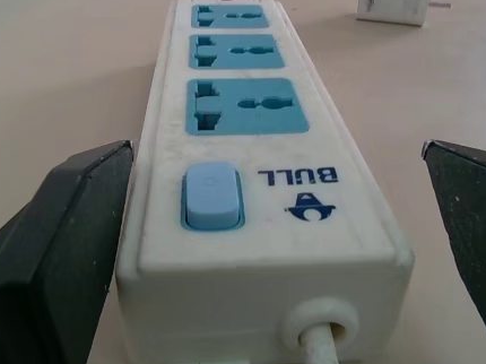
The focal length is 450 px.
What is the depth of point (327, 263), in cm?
8.4
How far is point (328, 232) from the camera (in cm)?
8.9
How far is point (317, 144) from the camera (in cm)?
11.7
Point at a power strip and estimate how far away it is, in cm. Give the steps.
Pixel: (253, 176)
Edges: (130, 197), (367, 167)
Apparent span = sqrt((367 - 130)^2 + (197 - 167)^2) = 239 px
Actual span: about 5.6 cm
Depth = focal length * actual span / apparent span = 450 * 5.6 / 239 = 10.5 cm
